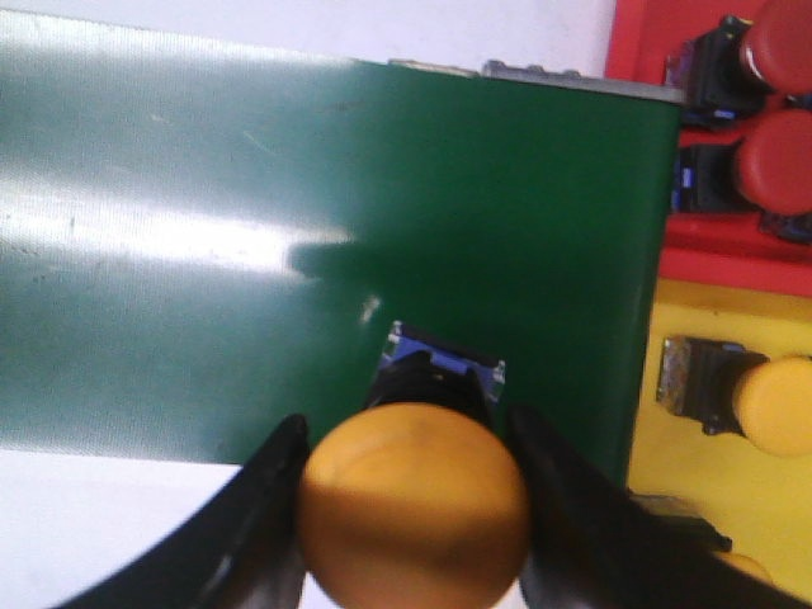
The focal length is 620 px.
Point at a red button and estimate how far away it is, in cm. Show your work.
Location: (774, 157)
Edges: (773, 113), (773, 212)
Size in pixels = 212 - 113 = 99 px
True size ≈ 3.5 cm
Depth = focal length * true size / size in pixels = 620 * 3.5 / 99 = 21.9 cm
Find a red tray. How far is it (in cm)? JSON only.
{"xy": [723, 250], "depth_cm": 28.5}
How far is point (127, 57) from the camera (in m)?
0.209
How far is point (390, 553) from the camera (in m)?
0.086
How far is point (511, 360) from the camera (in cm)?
22.6
